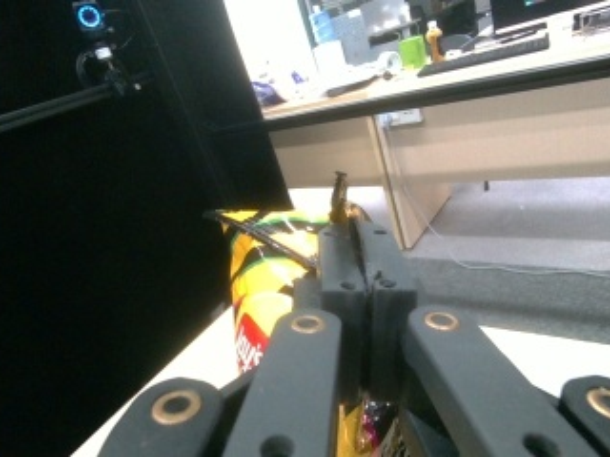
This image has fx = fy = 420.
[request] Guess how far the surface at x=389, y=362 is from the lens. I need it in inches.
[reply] The camera is 3.3 inches from the surface at x=389, y=362.
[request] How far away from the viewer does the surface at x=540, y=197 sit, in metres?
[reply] The surface at x=540, y=197 sits about 1.894 metres away.
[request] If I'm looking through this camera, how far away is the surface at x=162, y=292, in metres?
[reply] The surface at x=162, y=292 sits about 1.436 metres away.
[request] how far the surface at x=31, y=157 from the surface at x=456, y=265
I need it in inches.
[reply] Close to 58.4 inches.
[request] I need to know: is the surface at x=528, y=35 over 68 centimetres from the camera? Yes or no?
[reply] Yes
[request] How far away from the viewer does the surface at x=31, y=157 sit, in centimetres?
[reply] Depth: 113.1 centimetres.
